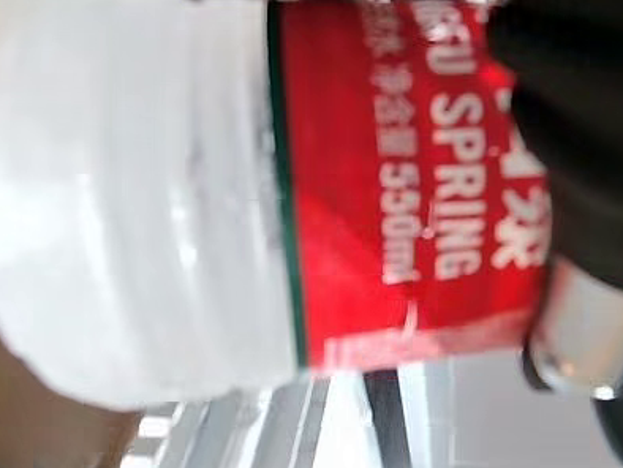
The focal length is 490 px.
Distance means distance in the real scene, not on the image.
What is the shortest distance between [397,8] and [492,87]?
0.78 inches

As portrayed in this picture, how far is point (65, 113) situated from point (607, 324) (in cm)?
8.2

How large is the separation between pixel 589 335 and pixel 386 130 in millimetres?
45

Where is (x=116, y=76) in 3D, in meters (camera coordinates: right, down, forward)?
(-0.026, -0.021, 0.076)

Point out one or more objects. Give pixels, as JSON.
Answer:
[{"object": "label", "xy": [404, 185]}]

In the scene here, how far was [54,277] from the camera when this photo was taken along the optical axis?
75mm

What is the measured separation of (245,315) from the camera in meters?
0.076

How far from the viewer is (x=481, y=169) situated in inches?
2.72

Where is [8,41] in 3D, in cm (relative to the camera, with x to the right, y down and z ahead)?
(-4.2, -2.7, 8.3)

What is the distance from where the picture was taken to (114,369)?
0.260ft

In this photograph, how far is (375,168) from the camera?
7.0 cm

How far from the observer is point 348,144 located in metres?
0.071

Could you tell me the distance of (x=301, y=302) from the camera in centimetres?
7.5

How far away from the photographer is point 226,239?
0.072 m

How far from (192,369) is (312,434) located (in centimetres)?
31.0
